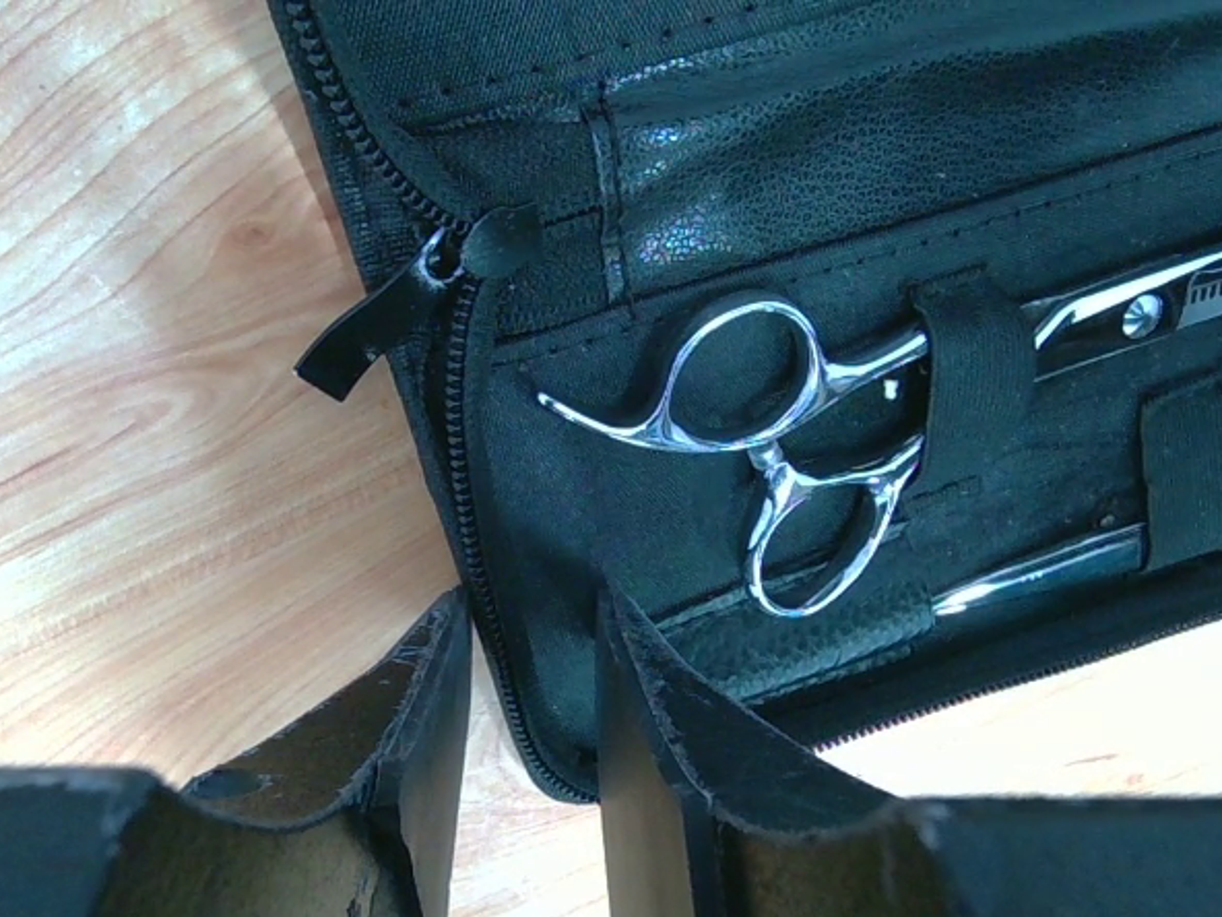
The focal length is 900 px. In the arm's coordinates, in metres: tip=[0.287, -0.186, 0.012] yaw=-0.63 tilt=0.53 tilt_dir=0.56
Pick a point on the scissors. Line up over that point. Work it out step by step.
Scissors: at (1117, 314)
Spot straight below the gripper: (531, 608)
Error right in the picture ≈ 0.095 m
Error up in the picture ≈ 0.048 m
Picture right, in the arm's axes = (cos(yaw), sin(yaw)) = (cos(-0.63), sin(-0.63)) = (0.808, -0.589)
Picture up, in the arm's axes = (-sin(yaw), cos(yaw)) = (0.589, 0.808)
Move = error right * picture right + error up * picture up = 0.095 * (0.808, -0.589) + 0.048 * (0.589, 0.808) = (0.105, -0.017) m
Target = tip + move = (0.287, -0.186) + (0.105, -0.017) = (0.392, -0.203) m
Distance to move = sqrt(0.105^2 + (-0.017)^2) = 0.106 m
Lined up before moving (within 0.02 m)? 0.106 >= 0.02, so no
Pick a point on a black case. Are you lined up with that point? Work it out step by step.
Black case: at (605, 164)
Spot straight below the gripper: (531, 608)
Error right in the picture ≈ 0.008 m
Error up in the picture ≈ 0.070 m
Picture right, in the arm's axes = (cos(yaw), sin(yaw)) = (cos(-0.63), sin(-0.63)) = (0.808, -0.589)
Picture up, in the arm's axes = (-sin(yaw), cos(yaw)) = (0.589, 0.808)
Move = error right * picture right + error up * picture up = 0.008 * (0.808, -0.589) + 0.070 * (0.589, 0.808) = (0.048, 0.052) m
Target = tip + move = (0.287, -0.186) + (0.048, 0.052) = (0.335, -0.134) m
Distance to move = sqrt(0.048^2 + 0.052^2) = 0.071 m
Lined up (within 0.02 m)? 0.071 >= 0.02, so no
